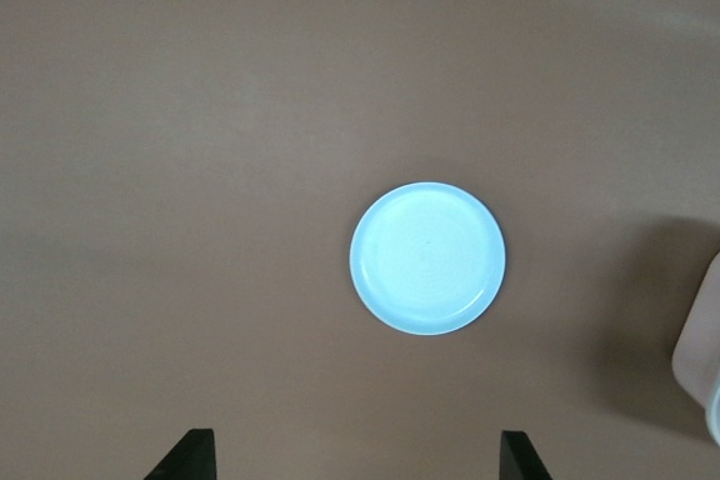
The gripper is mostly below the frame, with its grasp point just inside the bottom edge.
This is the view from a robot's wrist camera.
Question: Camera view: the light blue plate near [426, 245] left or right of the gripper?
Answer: Hmm, right.

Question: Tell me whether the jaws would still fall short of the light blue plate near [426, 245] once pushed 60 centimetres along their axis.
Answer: no

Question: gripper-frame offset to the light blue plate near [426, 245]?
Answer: The gripper should go 5.8 centimetres to the right, 6.1 centimetres up and 44.0 centimetres forward.

